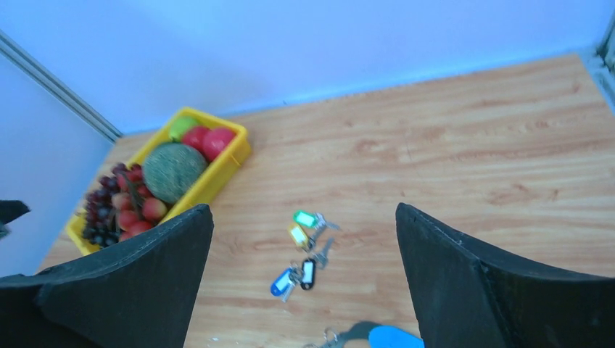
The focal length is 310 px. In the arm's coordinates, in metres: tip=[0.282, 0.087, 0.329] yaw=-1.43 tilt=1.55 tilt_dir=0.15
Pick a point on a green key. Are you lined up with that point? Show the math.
Green key: pixel (306, 219)
Spot straight below the gripper: (387, 336)
Offset right in the picture ≈ -0.103 m
Offset up in the picture ≈ 0.183 m
Picture right, in the arm's axes = (cos(yaw), sin(yaw)) = (cos(-1.43), sin(-1.43)) = (0.140, -0.990)
Picture up, in the arm's axes = (-sin(yaw), cos(yaw)) = (0.990, 0.140)
Move = offset right * picture right + offset up * picture up = -0.103 * (0.140, -0.990) + 0.183 * (0.990, 0.140) = (0.167, 0.128) m
New position = tip + move = (0.282, 0.087) + (0.167, 0.128) = (0.449, 0.215) m
Length of the move = sqrt(0.167^2 + 0.128^2) = 0.210 m
Lined up (within 0.02 m)? 0.210 >= 0.02, so no
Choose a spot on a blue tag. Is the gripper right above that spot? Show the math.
Blue tag: pixel (281, 284)
Spot straight below the gripper: (387, 336)
Offset right in the picture ≈ -0.146 m
Offset up in the picture ≈ 0.080 m
Picture right, in the arm's axes = (cos(yaw), sin(yaw)) = (cos(-1.43), sin(-1.43)) = (0.140, -0.990)
Picture up, in the arm's axes = (-sin(yaw), cos(yaw)) = (0.990, 0.140)
Move = offset right * picture right + offset up * picture up = -0.146 * (0.140, -0.990) + 0.080 * (0.990, 0.140) = (0.059, 0.156) m
New position = tip + move = (0.282, 0.087) + (0.059, 0.156) = (0.341, 0.243) m
Length of the move = sqrt(0.059^2 + 0.156^2) = 0.167 m
Lined up (within 0.02 m)? 0.167 >= 0.02, so no
